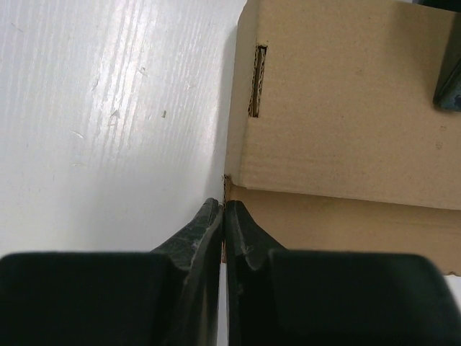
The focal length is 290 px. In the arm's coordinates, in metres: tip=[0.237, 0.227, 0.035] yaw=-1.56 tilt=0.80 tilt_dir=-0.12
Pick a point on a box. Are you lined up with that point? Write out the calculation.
Box: pixel (343, 155)
Spot straight below the gripper: (219, 200)
Gap right in the picture ≈ 0.046 m
Gap up in the picture ≈ 0.029 m
Picture right, in the arm's axes = (cos(yaw), sin(yaw)) = (cos(-1.56), sin(-1.56)) = (0.011, -1.000)
Picture up, in the arm's axes = (-sin(yaw), cos(yaw)) = (1.000, 0.011)
Move = gap right × picture right + gap up × picture up = 0.046 × (0.011, -1.000) + 0.029 × (1.000, 0.011) = (0.030, -0.046) m
Target = tip + move = (0.237, 0.227) + (0.030, -0.046) = (0.267, 0.181) m
Distance to move = √(0.030² + (-0.046)²) = 0.055 m
Lined up (within 0.02 m)? 0.055 ≥ 0.02, so no
